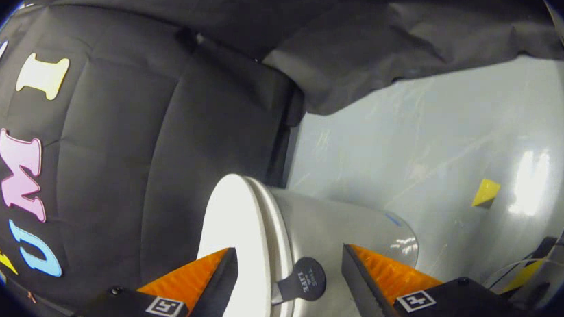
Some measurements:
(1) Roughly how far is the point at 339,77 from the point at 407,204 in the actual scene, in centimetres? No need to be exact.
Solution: Around 52 centimetres
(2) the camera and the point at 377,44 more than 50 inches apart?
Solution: Nope
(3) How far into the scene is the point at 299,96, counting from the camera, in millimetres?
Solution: Around 912 millimetres
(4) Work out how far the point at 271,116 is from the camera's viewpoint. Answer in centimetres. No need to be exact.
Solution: Around 83 centimetres
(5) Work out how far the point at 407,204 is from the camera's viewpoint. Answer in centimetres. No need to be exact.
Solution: Around 44 centimetres
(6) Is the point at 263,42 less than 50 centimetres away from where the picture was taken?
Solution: Nope
